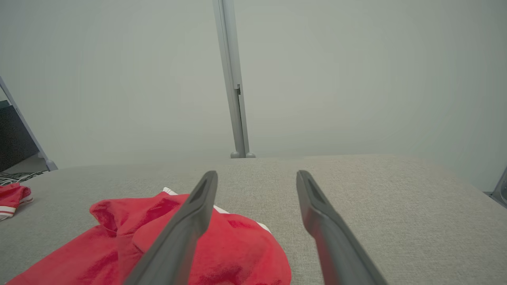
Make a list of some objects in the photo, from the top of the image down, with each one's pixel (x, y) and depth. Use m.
1. gray metal pole: [223, 10], 0.579 m
2. gray metal pole: [51, 166], 0.943 m
3. red cloth: [234, 249], 0.170 m

